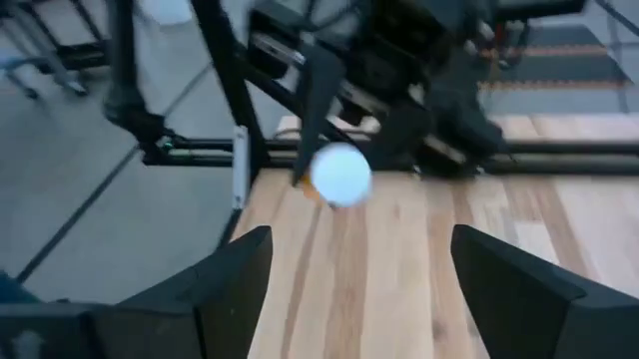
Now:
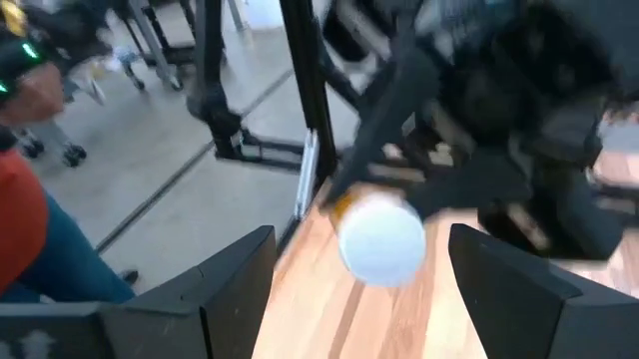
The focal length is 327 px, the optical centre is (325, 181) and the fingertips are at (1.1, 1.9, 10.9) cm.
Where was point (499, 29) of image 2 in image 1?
[369, 18]
